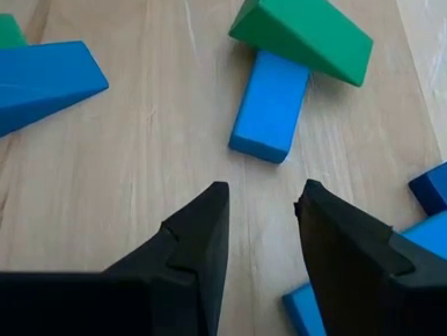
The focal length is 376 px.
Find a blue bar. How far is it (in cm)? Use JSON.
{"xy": [270, 105], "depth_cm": 15.9}
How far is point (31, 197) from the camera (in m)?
0.143
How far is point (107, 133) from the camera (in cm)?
15.9
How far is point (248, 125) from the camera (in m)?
0.153
